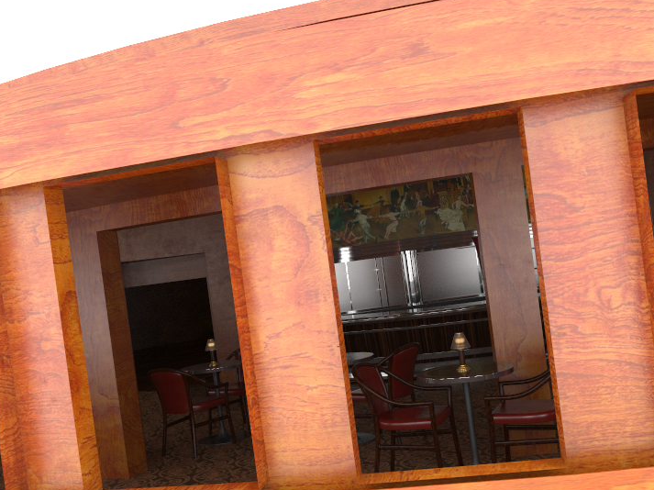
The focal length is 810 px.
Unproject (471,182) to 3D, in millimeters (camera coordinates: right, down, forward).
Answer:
(1056, -457, 6028)

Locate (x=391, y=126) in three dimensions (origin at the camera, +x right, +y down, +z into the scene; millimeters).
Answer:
(270, -502, 3487)

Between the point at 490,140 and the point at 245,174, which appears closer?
the point at 245,174

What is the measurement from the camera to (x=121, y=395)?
6.61 metres

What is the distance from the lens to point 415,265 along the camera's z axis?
15376mm

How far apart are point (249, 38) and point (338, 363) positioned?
4.66 ft

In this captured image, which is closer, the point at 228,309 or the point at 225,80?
the point at 225,80

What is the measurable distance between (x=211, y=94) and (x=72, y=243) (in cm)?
375

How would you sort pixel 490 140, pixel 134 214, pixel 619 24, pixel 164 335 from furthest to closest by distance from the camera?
pixel 164 335
pixel 134 214
pixel 490 140
pixel 619 24

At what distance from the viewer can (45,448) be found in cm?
384

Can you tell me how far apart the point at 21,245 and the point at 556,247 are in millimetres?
2459

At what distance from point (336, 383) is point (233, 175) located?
102 centimetres

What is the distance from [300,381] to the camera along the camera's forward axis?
140 inches

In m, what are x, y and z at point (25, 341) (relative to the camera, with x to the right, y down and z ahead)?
(-1.46, 0.47, 3.86)

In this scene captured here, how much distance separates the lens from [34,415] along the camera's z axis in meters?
3.86

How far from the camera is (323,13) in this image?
20.1 feet

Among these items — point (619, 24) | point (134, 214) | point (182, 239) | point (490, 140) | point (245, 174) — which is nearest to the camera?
point (619, 24)

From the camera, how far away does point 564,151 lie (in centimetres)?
341

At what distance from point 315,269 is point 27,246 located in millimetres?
1428

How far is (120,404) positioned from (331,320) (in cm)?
365

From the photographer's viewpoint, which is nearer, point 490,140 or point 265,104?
point 265,104

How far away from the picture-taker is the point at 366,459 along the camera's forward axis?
626 centimetres

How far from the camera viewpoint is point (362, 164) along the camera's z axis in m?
5.99
